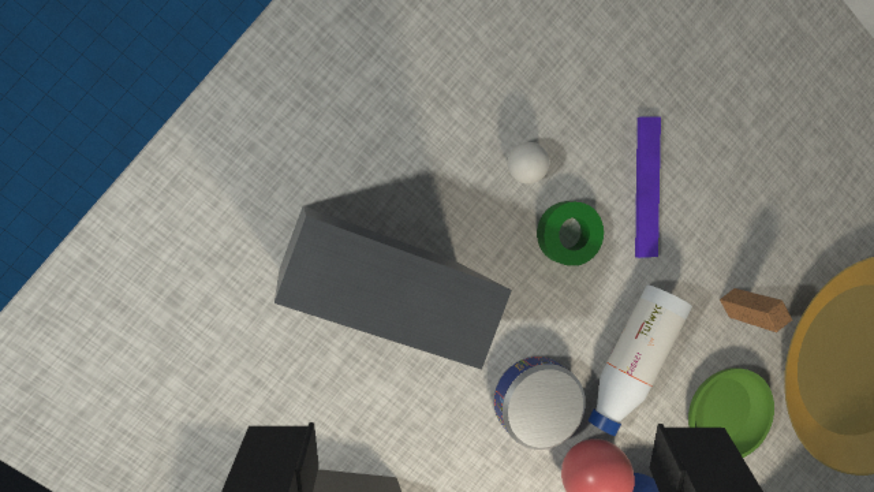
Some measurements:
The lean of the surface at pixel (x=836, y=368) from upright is 90°.
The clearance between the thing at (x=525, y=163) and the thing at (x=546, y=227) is 3 cm.
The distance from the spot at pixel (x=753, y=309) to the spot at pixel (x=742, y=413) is 14 cm.
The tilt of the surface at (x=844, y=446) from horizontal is 31°.
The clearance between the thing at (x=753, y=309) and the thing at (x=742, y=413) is 5 cm.
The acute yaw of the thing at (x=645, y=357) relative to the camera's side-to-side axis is 62°.
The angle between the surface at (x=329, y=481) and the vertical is 0°.
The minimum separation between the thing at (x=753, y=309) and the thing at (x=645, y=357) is 6 cm.
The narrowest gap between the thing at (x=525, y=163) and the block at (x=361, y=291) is 9 cm.
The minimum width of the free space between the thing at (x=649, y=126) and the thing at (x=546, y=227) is 5 cm.
